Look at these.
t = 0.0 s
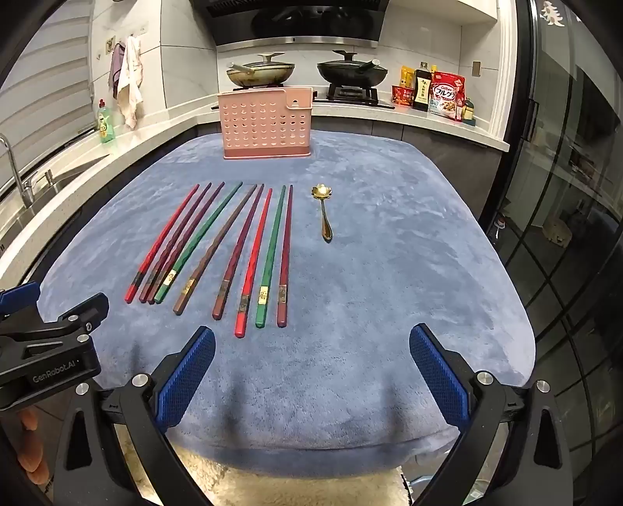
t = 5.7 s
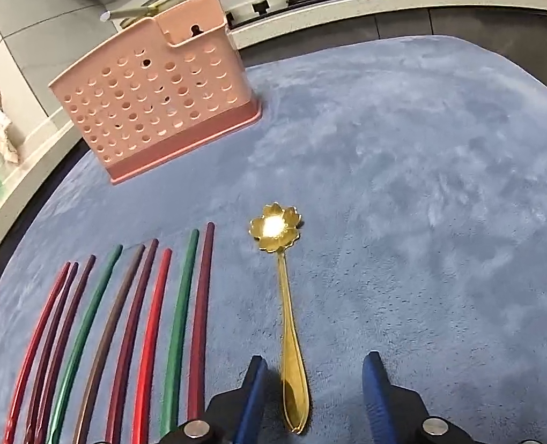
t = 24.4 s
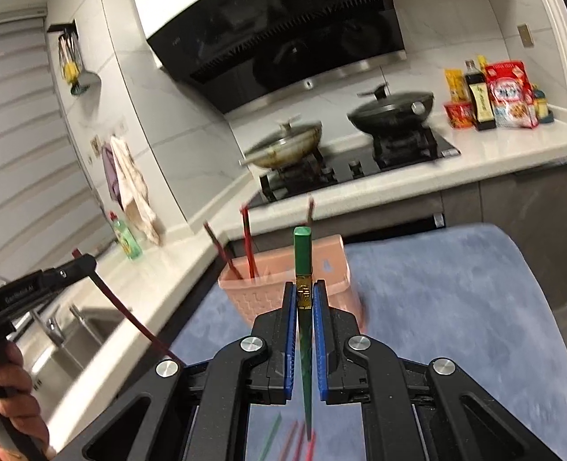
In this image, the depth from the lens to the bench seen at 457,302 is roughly 34 centimeters.
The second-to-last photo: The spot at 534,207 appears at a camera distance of 13 centimeters.
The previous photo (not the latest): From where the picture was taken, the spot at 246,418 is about 8 centimeters away.
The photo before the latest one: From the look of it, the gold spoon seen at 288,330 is 14 centimeters from the camera.
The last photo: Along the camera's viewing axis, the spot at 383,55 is 89 centimeters out.
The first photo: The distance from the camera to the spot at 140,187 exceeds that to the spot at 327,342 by 20 centimeters.
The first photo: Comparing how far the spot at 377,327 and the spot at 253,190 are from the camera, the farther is the spot at 253,190.
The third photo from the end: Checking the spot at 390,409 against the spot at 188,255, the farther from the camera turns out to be the spot at 188,255.
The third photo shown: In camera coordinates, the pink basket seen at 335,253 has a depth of 38 centimeters.
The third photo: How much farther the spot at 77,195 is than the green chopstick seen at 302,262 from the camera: 83 centimeters.
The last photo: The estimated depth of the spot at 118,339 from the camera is 52 centimeters.
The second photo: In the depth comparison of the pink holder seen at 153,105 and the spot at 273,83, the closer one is the pink holder seen at 153,105.
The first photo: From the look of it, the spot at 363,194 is 35 centimeters from the camera.
